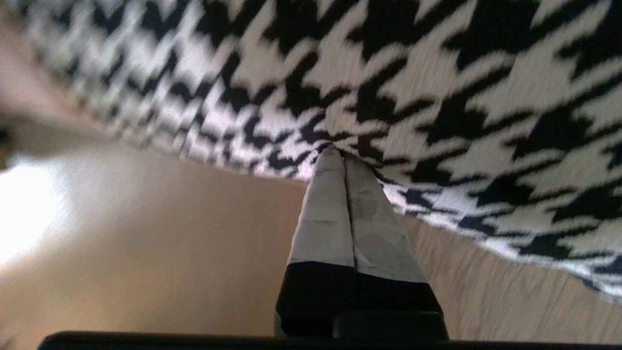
<question>How far from the camera would you say point (259, 269) is, in cm?</question>
<answer>Close to 40.2 centimetres.</answer>
<question>How far does point (463, 308) lie from the point of view of this shot, in cm?</question>
<answer>Maybe 30.8 centimetres.</answer>
<question>Looking at this photo, is point (213, 195) or point (510, 276) farther from where the picture was taken?</question>
<answer>Point (213, 195), I'd say.</answer>
<question>Which is the closer of the two, point (226, 284) or point (247, 191)?</question>
<answer>Point (247, 191) is nearer the lens.</answer>
<question>How far back from the lens is point (176, 266), in cm?</question>
<answer>About 47.0 centimetres from the camera.</answer>
<question>In the actual world, point (247, 191) is how far from point (510, 276), in cm?</question>
<answer>It's about 27.9 centimetres.</answer>
